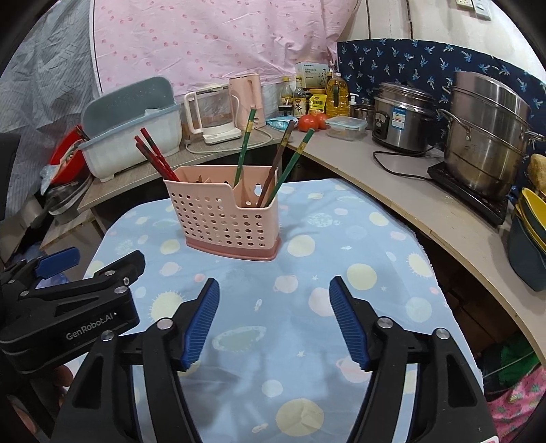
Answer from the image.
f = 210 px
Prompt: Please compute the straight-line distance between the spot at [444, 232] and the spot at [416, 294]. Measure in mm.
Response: 169 millimeters

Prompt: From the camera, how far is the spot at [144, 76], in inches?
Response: 23.3 inches

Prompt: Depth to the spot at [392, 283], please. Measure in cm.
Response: 29.9 centimeters

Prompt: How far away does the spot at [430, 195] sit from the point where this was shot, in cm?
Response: 43.9 centimeters

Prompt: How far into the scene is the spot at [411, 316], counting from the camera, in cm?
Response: 24.9 centimeters

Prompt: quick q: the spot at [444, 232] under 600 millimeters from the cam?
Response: yes

